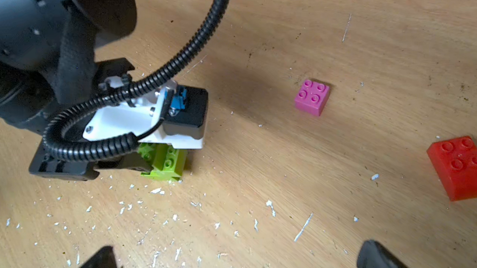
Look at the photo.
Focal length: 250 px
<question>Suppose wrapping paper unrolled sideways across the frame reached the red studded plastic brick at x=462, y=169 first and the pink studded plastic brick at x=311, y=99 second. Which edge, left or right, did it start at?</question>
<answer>right</answer>
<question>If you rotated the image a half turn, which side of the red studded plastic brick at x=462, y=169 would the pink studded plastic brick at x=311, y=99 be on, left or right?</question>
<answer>right</answer>
